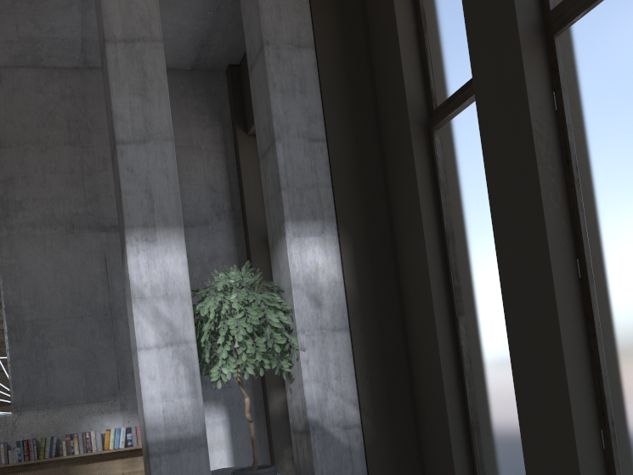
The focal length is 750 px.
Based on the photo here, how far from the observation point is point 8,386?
7777mm

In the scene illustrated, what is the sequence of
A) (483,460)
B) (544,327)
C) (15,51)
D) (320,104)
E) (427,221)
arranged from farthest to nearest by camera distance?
(15,51)
(320,104)
(427,221)
(483,460)
(544,327)

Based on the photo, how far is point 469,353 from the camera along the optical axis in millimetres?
5133

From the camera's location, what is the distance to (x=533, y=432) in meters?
4.10

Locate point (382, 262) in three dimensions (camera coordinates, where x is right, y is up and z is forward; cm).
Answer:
(51, -20, 570)

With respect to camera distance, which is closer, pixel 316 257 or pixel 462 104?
pixel 462 104

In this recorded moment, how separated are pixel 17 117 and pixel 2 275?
177 cm

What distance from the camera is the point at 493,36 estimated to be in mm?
4416

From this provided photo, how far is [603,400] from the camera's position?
380cm

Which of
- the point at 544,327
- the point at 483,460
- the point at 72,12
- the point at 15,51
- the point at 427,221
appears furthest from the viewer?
the point at 15,51

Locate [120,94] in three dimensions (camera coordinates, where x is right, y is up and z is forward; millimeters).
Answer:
(-1367, 980, 5380)

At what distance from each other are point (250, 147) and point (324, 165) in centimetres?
348

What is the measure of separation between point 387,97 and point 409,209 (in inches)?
35.1

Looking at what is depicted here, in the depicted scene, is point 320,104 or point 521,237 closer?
point 521,237

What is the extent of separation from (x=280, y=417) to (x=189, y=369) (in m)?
3.60

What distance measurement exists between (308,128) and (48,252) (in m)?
3.94

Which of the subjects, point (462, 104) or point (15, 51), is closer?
point (462, 104)

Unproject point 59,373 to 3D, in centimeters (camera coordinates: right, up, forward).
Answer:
(-281, -147, 799)

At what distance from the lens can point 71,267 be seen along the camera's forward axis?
830 cm

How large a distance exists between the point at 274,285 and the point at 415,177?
1286 mm

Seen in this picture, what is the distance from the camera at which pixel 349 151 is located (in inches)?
229

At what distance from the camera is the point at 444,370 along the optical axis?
16.8 feet

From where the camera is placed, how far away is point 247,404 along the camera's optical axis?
5.46m
